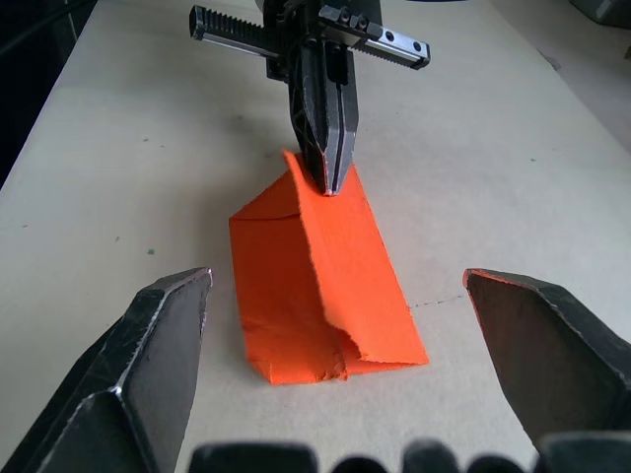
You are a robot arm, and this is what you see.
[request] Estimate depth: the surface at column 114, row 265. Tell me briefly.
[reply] Maybe 0.148 meters.
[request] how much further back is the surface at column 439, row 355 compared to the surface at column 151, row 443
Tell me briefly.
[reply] 0.088 meters more distance.
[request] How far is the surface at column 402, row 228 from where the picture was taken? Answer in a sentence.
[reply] It's about 0.189 meters away.
